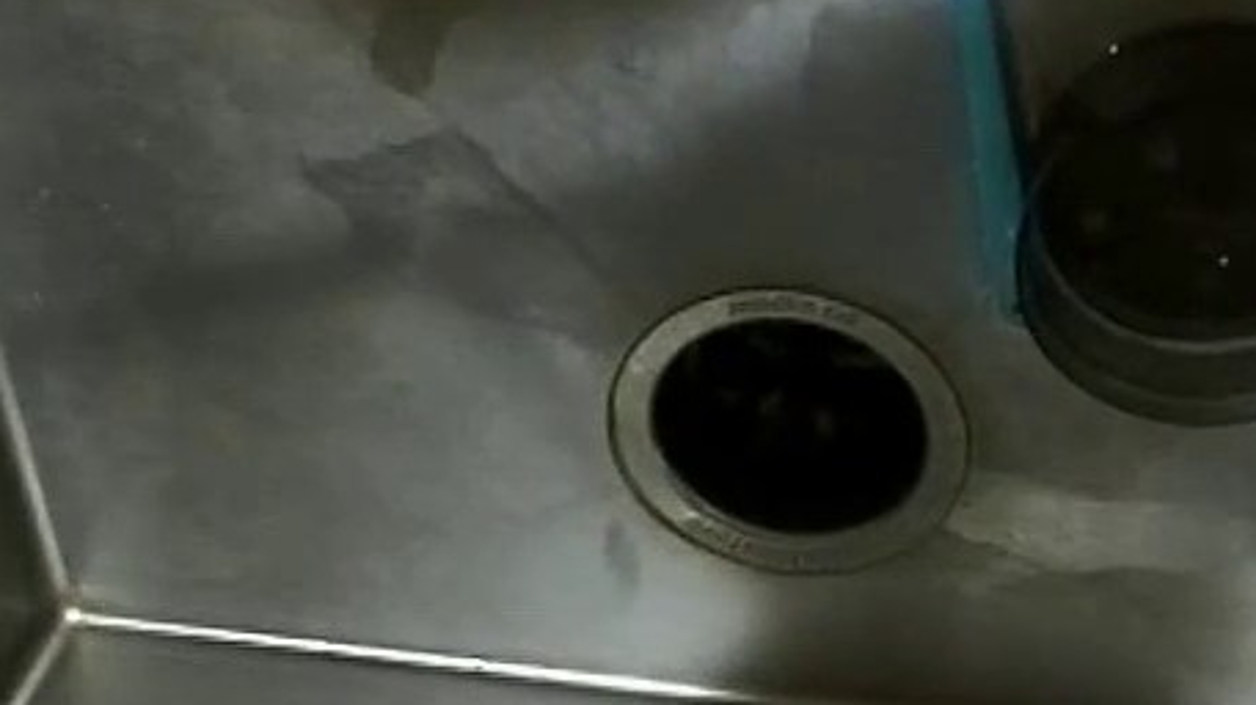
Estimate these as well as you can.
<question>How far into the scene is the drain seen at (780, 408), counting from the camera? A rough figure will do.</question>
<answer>Its depth is about 64 cm.</answer>
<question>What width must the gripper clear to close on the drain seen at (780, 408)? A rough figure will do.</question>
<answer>About 11 cm across.</answer>
